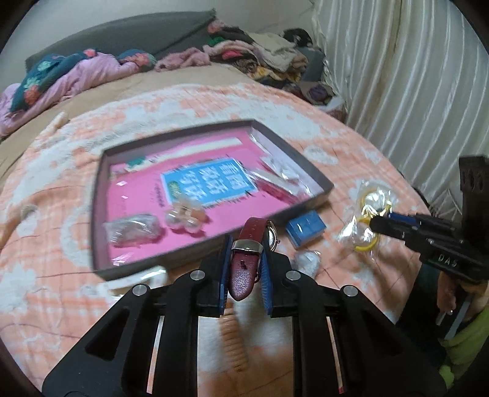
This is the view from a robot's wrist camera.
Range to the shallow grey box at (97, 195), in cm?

19.6 cm

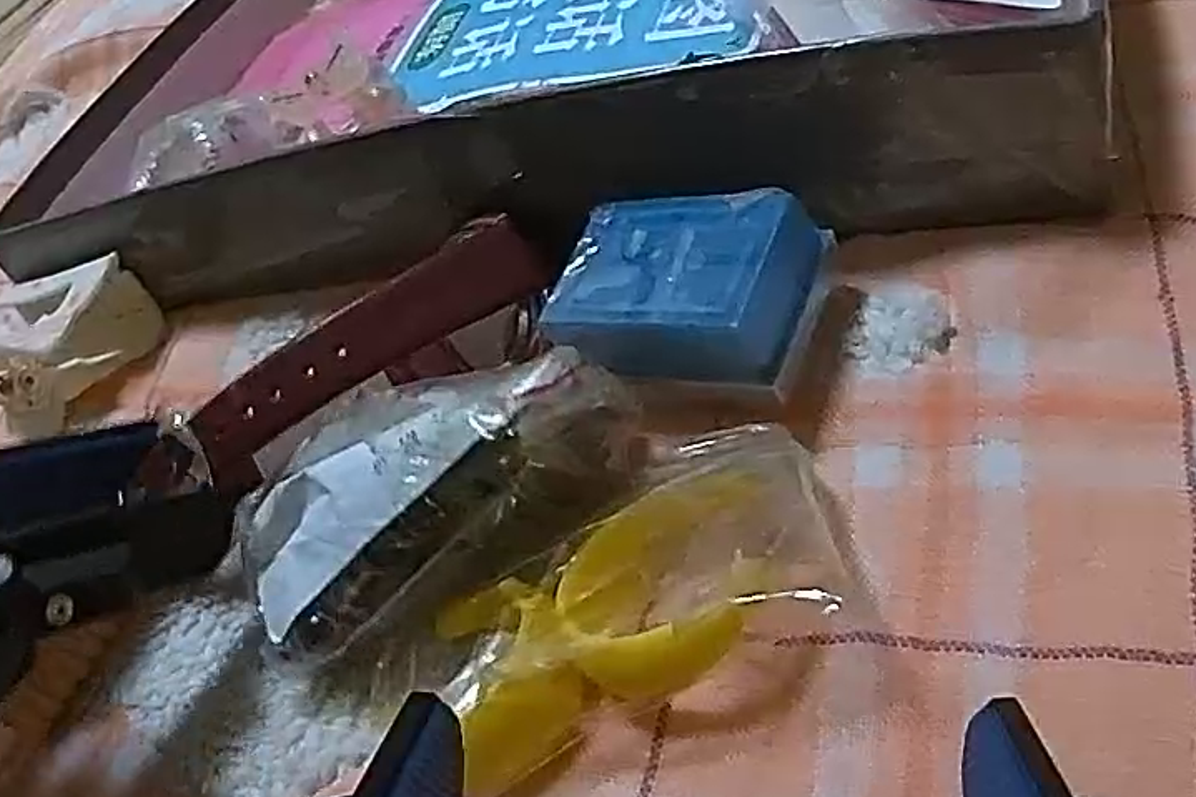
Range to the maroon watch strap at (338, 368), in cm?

17.3 cm

